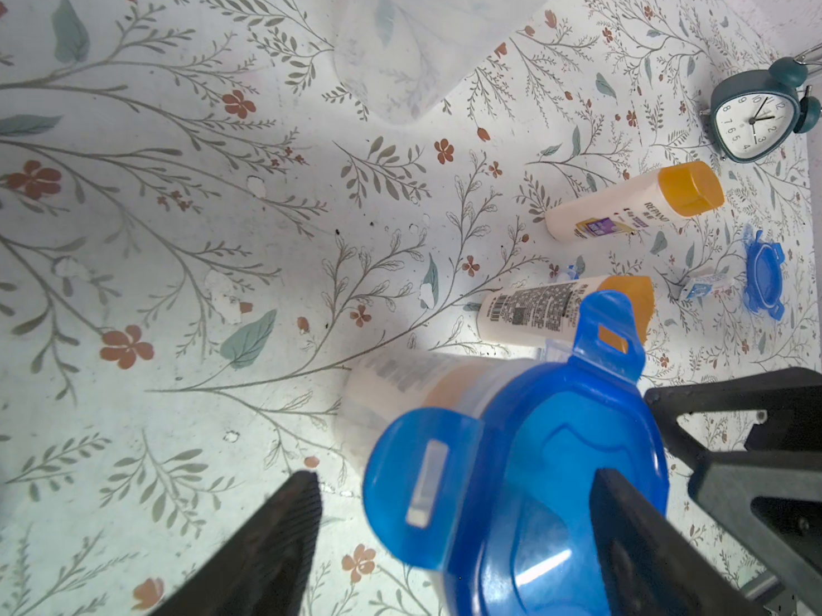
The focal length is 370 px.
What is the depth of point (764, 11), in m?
0.586
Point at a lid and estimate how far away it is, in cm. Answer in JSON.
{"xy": [764, 252], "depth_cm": 50.5}
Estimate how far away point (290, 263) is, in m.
0.207
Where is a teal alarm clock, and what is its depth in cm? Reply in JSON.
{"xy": [760, 110], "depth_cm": 43.4}
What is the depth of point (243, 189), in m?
0.198
